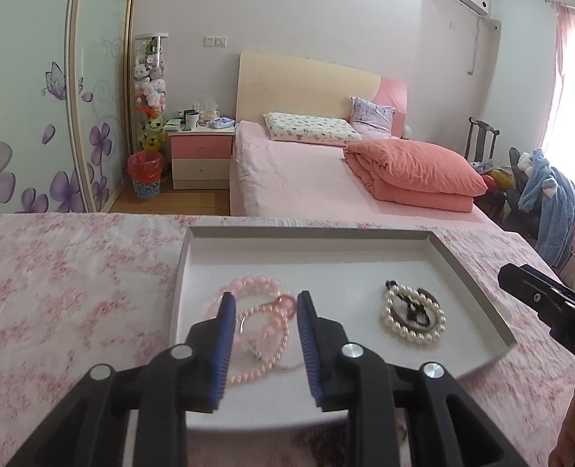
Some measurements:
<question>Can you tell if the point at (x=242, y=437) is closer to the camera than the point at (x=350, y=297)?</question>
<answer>yes</answer>
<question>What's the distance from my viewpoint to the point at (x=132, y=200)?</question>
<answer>Estimated at 171.7 cm.</answer>
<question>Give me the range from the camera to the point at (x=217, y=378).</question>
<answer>Looks like 7.0 cm.</answer>
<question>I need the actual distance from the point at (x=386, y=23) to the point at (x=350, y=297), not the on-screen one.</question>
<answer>roughly 254.8 cm</answer>
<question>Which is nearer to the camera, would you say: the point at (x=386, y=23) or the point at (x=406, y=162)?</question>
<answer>The point at (x=406, y=162) is closer to the camera.</answer>
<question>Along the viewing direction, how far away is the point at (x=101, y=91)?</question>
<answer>The camera is 124.2 cm from the point at (x=101, y=91).</answer>
